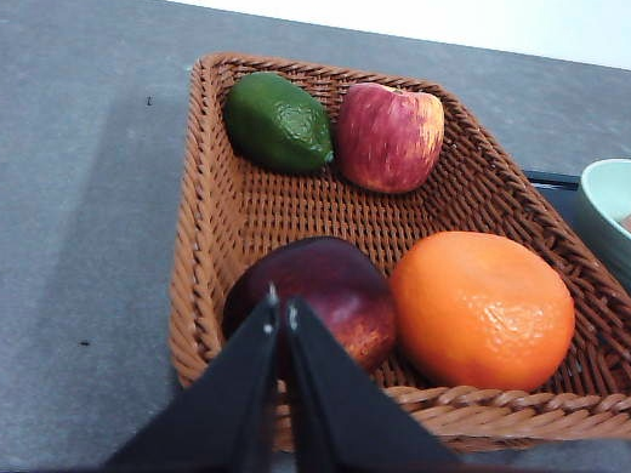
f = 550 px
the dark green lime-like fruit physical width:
8.1 cm
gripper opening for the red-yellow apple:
6.7 cm
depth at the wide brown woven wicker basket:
21.4 cm
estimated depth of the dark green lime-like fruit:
34.8 cm
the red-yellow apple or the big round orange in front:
the big round orange
